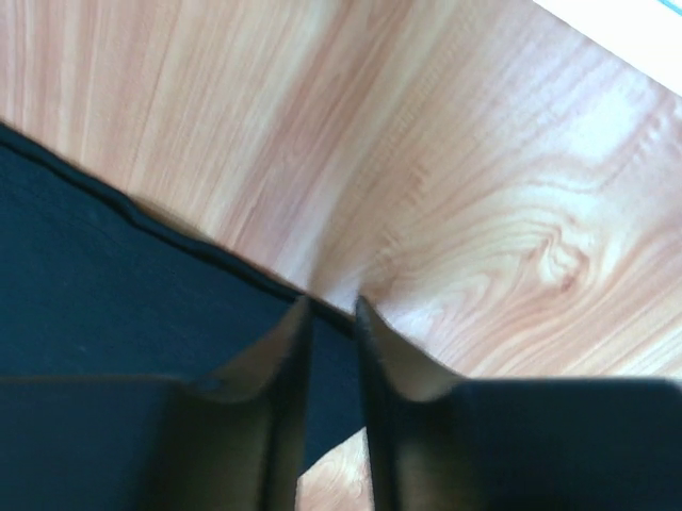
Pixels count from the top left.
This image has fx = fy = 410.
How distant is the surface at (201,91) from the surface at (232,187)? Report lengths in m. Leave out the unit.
0.031
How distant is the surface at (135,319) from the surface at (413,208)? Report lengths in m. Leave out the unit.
0.126
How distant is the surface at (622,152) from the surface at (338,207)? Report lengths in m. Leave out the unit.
0.080
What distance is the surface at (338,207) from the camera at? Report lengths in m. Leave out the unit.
0.132
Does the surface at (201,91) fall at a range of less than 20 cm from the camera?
Yes
